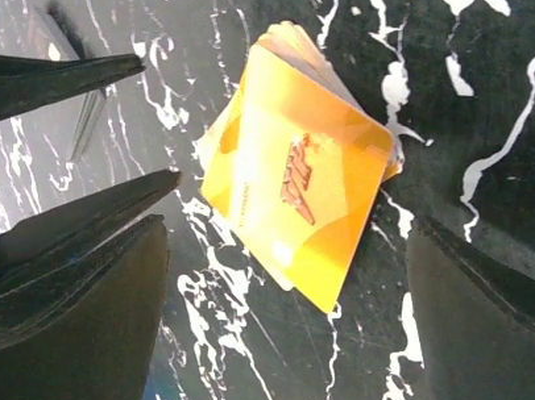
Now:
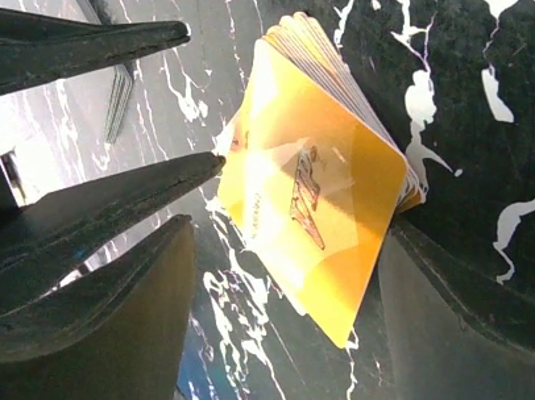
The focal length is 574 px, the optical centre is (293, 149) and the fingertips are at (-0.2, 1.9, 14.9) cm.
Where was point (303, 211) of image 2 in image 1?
[294, 192]
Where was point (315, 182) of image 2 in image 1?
[307, 164]
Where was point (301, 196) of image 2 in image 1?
[292, 179]
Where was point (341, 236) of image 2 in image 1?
[331, 209]
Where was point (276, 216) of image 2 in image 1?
[265, 201]
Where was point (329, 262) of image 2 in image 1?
[318, 234]
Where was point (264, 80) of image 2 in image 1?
[257, 82]
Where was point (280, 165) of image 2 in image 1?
[272, 154]
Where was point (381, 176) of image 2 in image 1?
[371, 152]
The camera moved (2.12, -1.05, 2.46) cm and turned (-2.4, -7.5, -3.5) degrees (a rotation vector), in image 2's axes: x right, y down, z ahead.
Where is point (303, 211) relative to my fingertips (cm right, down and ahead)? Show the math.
Same point in image 1: (294, 192)
Lens distortion: small
Without the rotation = (294, 192) rotated by (2.4, 7.5, 3.5) degrees = (368, 170)
Parallax in x = 368 − 303 = 65 px
Pixels from centre = 368 − 293 = 75 px
Depth = (focal length × move right − pixels from centre × move ahead) / parallax = (574 × 2.12 − 75 × 2.46) / 65 = (1216.88 − 184.5) / 65 = 1032.38 / 65 = 15.9 cm
Right of the camera = (x − centre x) × depth / focal length = (303 − 293) × 15.9 / 574 = 0.3 cm
Down from the camera = (y − centre y) × depth / focal length = (211 − 149) × 15.9 / 574 = 1.7 cm
Offset = (right, down, depth) − fingertips = (0.3, 1.7, 15.9) − (-0.2, 1.9, 14.9) = (0.5, -0.2, 1.0) cm
Between the fingers? maybe
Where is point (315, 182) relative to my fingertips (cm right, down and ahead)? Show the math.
Same point in image 1: (307, 164)
Lens distortion: small
Without the rotation = (307, 164) rotated by (2.4, 7.5, 3.5) degrees = (383, 143)
Parallax in x = 383 − 315 = 68 px
Pixels from centre = 383 − 293 = 90 px
Depth = (focal length × move right − pixels from centre × move ahead) / parallax = (574 × 2.12 − 90 × 2.46) / 68 = (1216.88 − 221.4) / 68 = 995.48 / 68 = 14.6 cm
Right of the camera = (x − centre x) × depth / focal length = (315 − 293) × 14.6 / 574 = 0.6 cm
Down from the camera = (y − centre y) × depth / focal length = (182 − 149) × 14.6 / 574 = 0.8 cm
Offset = (right, down, depth) − fingertips = (0.6, 0.8, 14.6) − (-0.2, 1.9, 14.9) = (0.8, -1.1, -0.3) cm
Between the fingers? maybe
